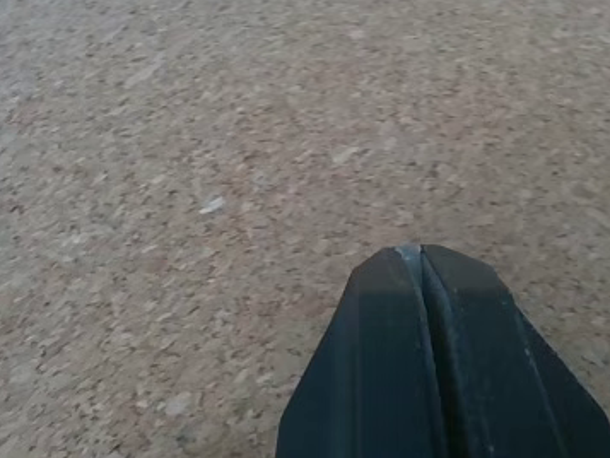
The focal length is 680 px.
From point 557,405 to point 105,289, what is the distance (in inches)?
2.88

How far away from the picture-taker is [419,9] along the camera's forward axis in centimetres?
14.9

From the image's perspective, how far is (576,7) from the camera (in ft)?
0.473

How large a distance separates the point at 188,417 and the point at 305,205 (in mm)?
40

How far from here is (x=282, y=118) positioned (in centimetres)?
13.1

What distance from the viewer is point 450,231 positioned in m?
0.111

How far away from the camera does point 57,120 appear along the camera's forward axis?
13.8 centimetres

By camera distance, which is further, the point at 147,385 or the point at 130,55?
the point at 130,55

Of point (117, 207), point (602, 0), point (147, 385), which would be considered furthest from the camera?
point (602, 0)

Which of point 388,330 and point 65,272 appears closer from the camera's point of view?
point 388,330

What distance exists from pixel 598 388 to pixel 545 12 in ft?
0.291

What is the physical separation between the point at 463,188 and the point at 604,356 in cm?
3.7

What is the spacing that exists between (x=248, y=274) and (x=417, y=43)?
65 mm

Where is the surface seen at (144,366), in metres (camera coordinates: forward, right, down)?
(0.102, -0.023, 0.020)

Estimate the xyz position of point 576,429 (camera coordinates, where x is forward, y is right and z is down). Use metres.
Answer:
(0.065, 0.027, 0.020)

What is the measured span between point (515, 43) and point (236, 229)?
0.236 feet

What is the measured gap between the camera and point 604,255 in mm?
105

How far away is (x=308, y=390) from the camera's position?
7.7 cm

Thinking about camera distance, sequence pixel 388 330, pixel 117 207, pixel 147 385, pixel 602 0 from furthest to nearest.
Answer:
pixel 602 0 → pixel 117 207 → pixel 147 385 → pixel 388 330

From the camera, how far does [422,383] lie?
0.228ft

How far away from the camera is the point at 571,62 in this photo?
133mm

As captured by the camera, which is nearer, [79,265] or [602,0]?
[79,265]

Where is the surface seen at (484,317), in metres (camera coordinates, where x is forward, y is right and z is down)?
(0.078, 0.021, 0.010)
